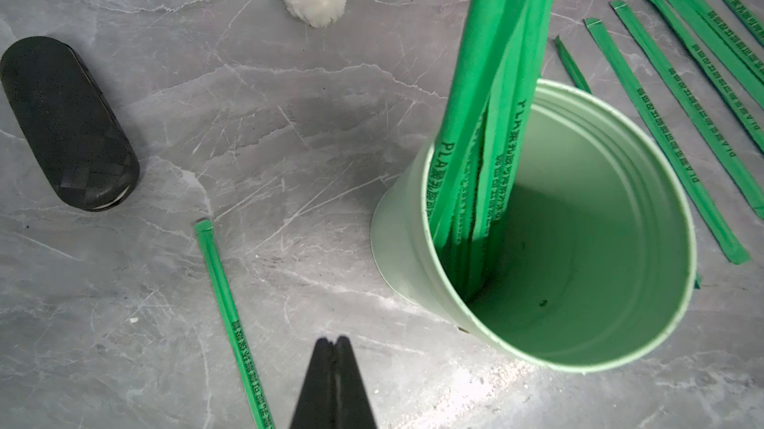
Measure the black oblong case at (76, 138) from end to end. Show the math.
Actual size ~ 16.6 cm
Endpoints: (22, 40), (113, 206)
Size in the image = sqrt((113 - 22)**2 + (206 - 40)**2) = 189 px
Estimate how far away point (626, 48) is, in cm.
31.3
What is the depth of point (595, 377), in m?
0.24
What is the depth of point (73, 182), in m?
0.24
